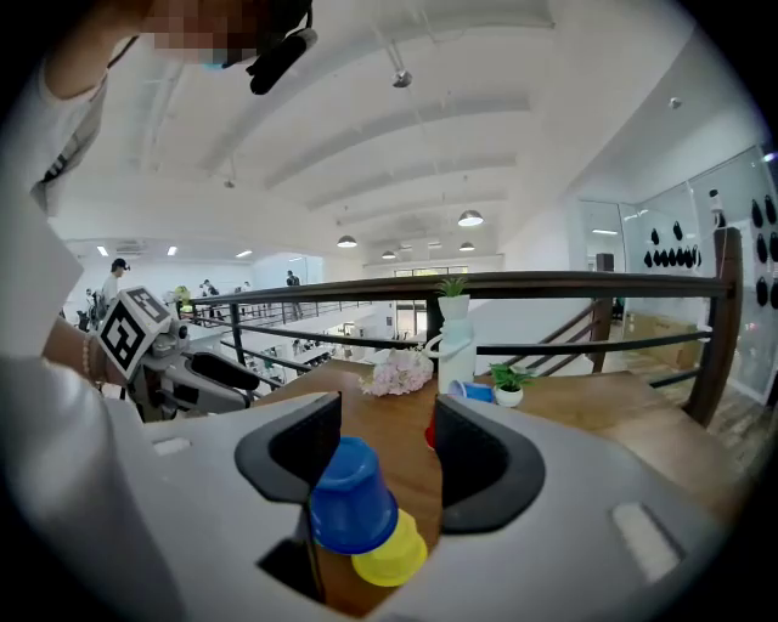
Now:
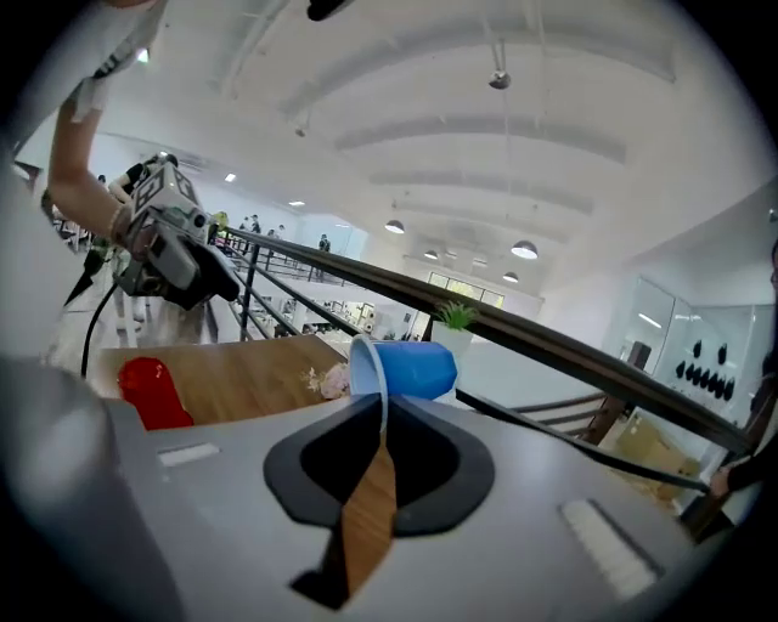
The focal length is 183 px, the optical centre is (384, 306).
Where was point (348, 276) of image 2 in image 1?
[341, 297]
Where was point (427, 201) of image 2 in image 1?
[366, 207]
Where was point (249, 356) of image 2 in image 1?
[295, 395]
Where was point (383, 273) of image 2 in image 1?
[374, 283]
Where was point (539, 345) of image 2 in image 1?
[515, 287]
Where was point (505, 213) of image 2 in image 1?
[440, 193]
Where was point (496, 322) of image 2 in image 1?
[478, 284]
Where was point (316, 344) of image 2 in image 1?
[341, 364]
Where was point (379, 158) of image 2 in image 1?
[310, 183]
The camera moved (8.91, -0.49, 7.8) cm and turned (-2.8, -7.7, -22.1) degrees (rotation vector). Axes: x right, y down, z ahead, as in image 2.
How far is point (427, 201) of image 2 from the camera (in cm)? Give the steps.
Same point in image 1: (366, 207)
Lens distortion: too large to triangulate
Depth by eye ≈ 444.7 cm
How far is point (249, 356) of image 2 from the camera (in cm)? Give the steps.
Same point in image 1: (295, 395)
Lens distortion: too large to triangulate
Depth by eye ≈ 37.6 cm
